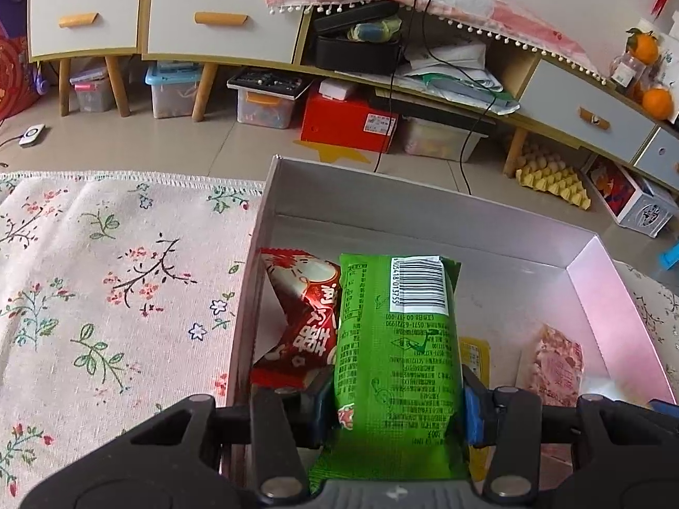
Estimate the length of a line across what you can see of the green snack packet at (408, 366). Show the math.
Actual span ≈ 4.2 cm
Endpoints: (333, 368), (461, 365)
Apparent span = √((461 − 333)² + (368 − 365)²) = 128 px
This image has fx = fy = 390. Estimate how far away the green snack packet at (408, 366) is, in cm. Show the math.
Distance = focal length × actual span ÷ apparent span = 390 × 4.2 ÷ 128 = 12.8 cm
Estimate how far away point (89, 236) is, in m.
0.179
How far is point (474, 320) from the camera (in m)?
0.241
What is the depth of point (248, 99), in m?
0.812
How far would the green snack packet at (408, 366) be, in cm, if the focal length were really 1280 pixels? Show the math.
Distance = focal length × actual span ÷ apparent span = 1280 × 4.2 ÷ 128 = 42.0 cm
